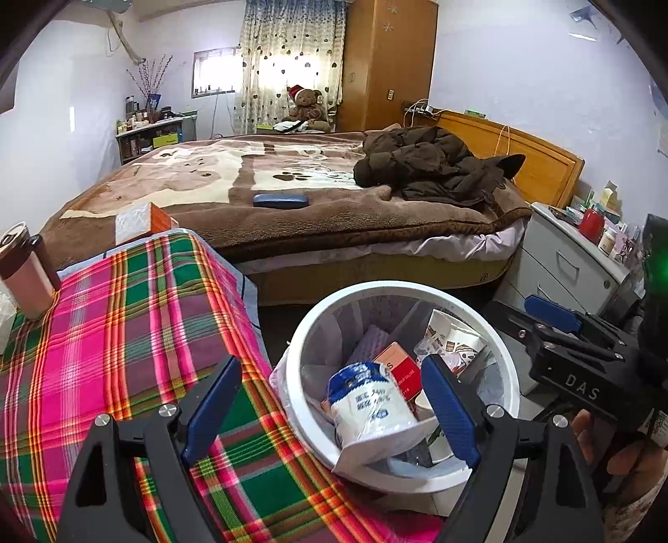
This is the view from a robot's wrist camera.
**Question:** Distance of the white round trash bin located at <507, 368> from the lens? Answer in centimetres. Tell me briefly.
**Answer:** Around 22 centimetres.

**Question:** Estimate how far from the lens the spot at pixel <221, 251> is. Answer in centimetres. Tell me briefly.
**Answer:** Approximately 49 centimetres.

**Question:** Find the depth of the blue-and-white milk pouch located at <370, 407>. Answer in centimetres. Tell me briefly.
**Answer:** Roughly 14 centimetres from the viewpoint.

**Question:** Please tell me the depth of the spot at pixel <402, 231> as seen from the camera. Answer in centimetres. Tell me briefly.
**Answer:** Roughly 60 centimetres.

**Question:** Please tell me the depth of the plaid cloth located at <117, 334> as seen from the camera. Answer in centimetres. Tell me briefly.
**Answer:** Roughly 21 centimetres from the viewpoint.

